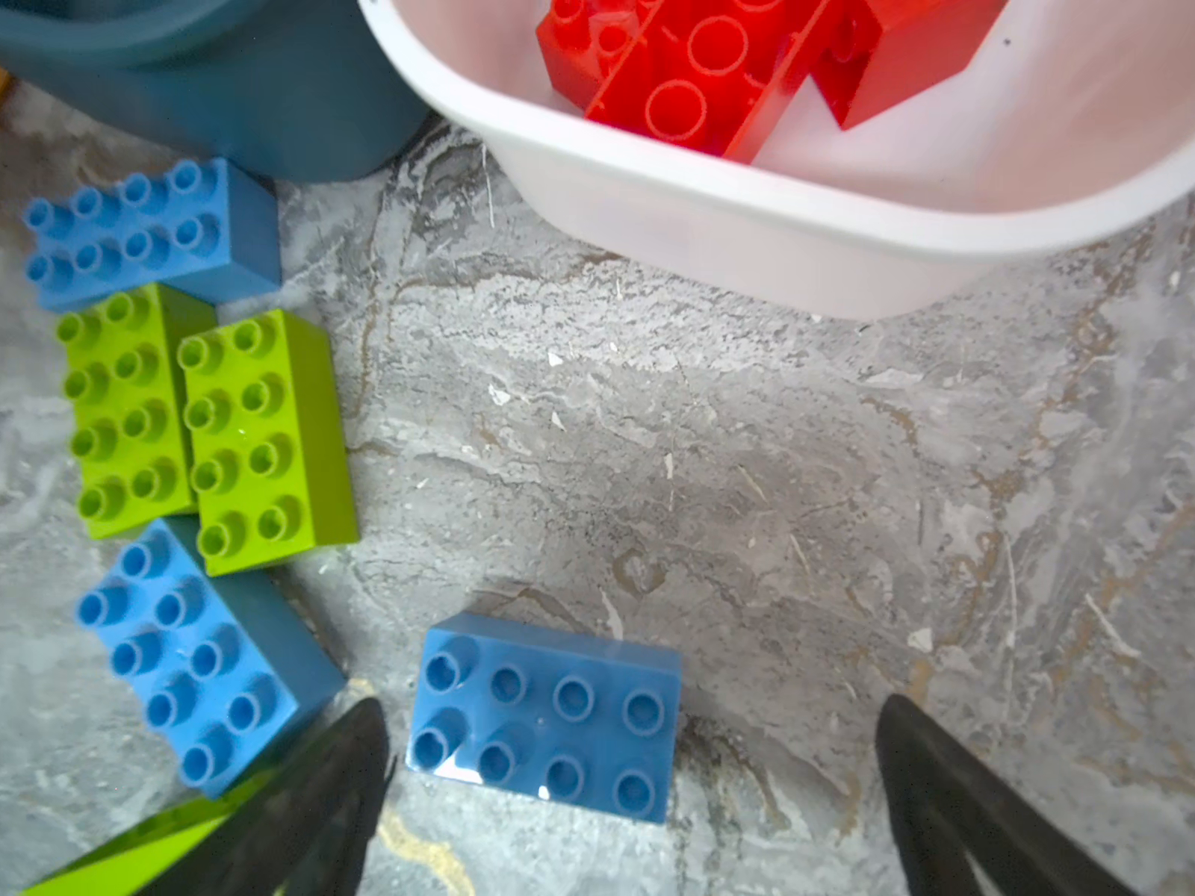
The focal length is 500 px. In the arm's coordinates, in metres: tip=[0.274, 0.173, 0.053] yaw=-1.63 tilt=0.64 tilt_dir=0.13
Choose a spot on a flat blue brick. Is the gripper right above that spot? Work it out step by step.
Flat blue brick: at (546, 714)
Spot straight below the gripper: (637, 687)
Offset right in the image ≈ -0.021 m
Offset up in the image ≈ -0.006 m
Image right, in the arm's axes = (cos(yaw), sin(yaw)) = (cos(-1.63), sin(-1.63)) = (-0.059, -0.998)
Image up, in the arm's axes = (-sin(yaw), cos(yaw)) = (0.998, -0.059)
Move = offset right × image right + offset up × image up = -0.021 × (-0.059, -0.998) + (-0.006) × (0.998, -0.059) = (-0.005, 0.021) m
New position = tip + move = (0.274, 0.173) + (-0.005, 0.021) = (0.269, 0.194) m
Length of the move = √((-0.005)² + 0.021²) = 0.022 m
Lined up (within 0.02 m)? 0.022 ≥ 0.02, so no
